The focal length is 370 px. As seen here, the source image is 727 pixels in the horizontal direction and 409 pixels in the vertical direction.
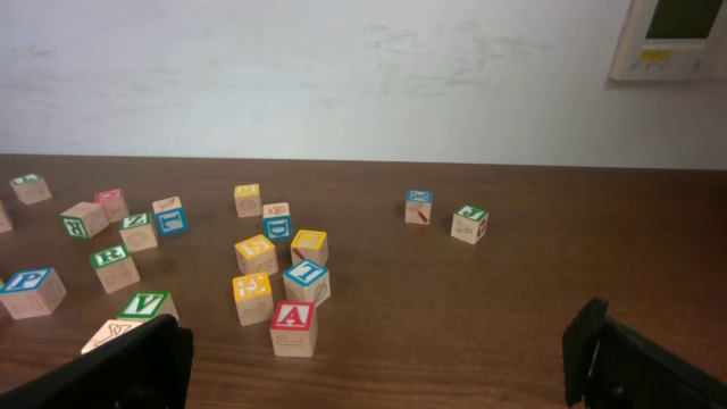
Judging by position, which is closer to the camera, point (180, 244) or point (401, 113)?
point (180, 244)

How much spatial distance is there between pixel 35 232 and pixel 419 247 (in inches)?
18.32

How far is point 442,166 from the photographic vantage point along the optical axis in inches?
24.30

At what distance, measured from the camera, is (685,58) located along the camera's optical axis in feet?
1.67

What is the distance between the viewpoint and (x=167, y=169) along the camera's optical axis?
0.60 metres

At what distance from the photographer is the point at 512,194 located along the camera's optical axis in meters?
0.53

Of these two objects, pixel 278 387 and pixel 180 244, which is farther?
pixel 180 244

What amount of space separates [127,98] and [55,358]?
45.5 cm

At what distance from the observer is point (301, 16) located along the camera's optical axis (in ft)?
1.73

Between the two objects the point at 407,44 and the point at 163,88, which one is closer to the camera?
the point at 407,44

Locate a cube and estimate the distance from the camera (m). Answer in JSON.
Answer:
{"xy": [294, 331], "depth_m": 0.278}

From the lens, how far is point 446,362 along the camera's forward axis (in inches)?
11.26

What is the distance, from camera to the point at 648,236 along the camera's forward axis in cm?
43.6

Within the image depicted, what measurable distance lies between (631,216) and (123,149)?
31.65 inches

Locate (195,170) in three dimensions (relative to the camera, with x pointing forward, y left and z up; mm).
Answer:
(599, 268, 53)

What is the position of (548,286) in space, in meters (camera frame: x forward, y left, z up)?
(0.361, -0.185, -0.082)

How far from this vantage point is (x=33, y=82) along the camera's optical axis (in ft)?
1.97

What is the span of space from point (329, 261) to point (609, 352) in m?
0.33
